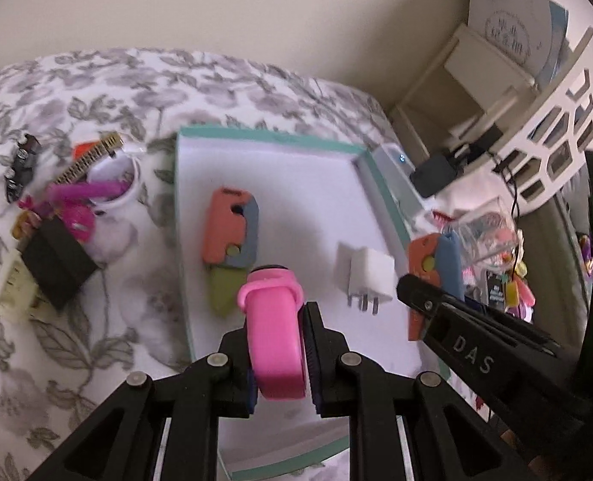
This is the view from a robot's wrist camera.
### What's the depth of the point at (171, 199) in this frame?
around 20.9 cm

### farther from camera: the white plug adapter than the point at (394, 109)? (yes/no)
no

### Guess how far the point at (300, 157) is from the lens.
around 29.4 cm

